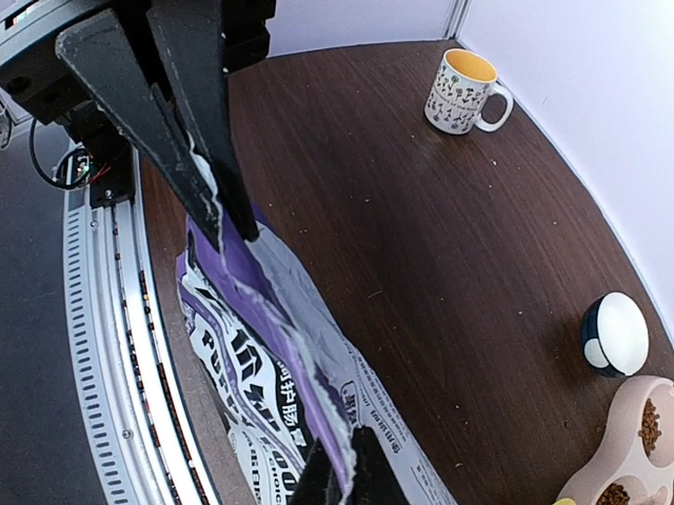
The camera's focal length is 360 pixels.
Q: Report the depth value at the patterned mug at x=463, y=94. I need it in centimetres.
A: Approximately 47.0 cm.
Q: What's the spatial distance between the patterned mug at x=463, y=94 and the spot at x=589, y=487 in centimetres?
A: Approximately 55.3 cm.
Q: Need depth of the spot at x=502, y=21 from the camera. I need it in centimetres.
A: Approximately 60.5 cm.
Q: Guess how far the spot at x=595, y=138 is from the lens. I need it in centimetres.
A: Approximately 51.6 cm.
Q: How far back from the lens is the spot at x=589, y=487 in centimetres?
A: Approximately 28.5 cm.
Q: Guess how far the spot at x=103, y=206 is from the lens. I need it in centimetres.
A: Approximately 41.8 cm.
